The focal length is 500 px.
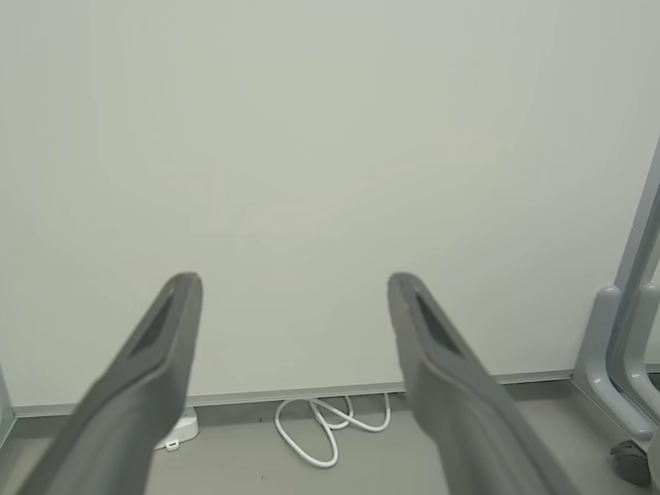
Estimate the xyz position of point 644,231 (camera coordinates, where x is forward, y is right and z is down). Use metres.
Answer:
(0.775, 0.491, -0.025)

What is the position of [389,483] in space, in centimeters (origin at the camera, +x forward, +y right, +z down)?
(72.0, 8.8, 34.9)

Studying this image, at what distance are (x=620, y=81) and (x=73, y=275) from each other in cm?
78.0

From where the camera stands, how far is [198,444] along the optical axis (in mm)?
766

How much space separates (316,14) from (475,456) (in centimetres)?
58.6

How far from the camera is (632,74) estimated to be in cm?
66.7

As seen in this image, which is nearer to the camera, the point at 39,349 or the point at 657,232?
the point at 39,349

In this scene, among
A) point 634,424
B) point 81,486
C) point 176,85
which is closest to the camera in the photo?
point 81,486

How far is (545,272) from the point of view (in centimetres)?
77.2

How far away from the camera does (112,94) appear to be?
564 mm

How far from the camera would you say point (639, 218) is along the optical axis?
0.763 metres

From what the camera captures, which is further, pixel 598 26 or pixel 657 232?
pixel 657 232

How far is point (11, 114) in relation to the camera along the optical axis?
0.552 metres

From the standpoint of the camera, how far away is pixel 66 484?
60 millimetres

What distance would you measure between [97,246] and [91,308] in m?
0.096

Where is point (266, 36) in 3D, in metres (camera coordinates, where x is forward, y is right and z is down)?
(0.570, -0.073, -0.246)

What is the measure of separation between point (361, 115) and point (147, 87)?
261mm

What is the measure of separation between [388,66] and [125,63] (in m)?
0.311

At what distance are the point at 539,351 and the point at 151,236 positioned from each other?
64.9cm

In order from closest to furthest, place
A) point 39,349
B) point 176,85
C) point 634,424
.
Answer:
1. point 176,85
2. point 39,349
3. point 634,424

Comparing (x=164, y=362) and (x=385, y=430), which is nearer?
(x=164, y=362)

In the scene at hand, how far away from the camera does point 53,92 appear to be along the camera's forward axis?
55.2cm

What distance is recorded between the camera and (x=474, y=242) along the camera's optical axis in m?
0.728
